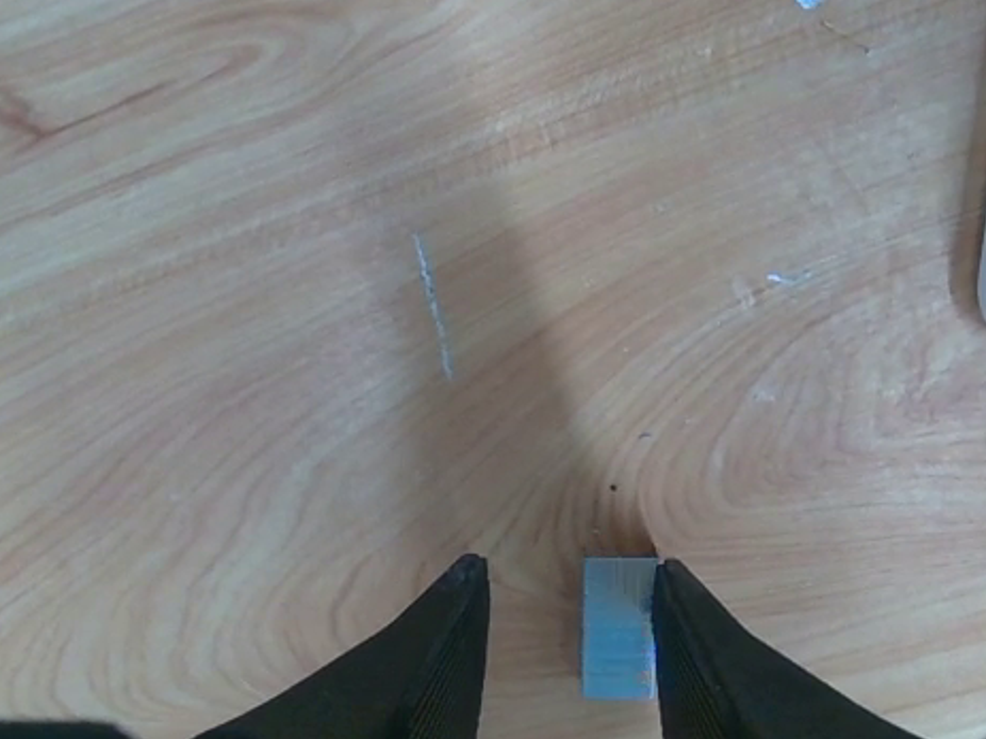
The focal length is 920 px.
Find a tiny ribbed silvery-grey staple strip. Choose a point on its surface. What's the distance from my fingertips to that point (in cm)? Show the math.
Where the fingertips would meet: pixel (567, 573), depth ≈ 14.9 cm
Tiny ribbed silvery-grey staple strip: pixel (614, 576), depth ≈ 15.3 cm
Forward = object depth - fingertip depth = 15.3 - 14.9 = 0.4 cm
Right of the fingertips ≈ 0.8 cm
Down from the fingertips ≈ 0.1 cm
Straight-line distance = sqrt(forward^2 + right^2 + down^2) = sqrt(0.4^2 + 0.8^2 + 0.1^2) = 0.9 cm
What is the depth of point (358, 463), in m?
0.151
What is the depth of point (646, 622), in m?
0.153
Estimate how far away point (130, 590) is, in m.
0.158
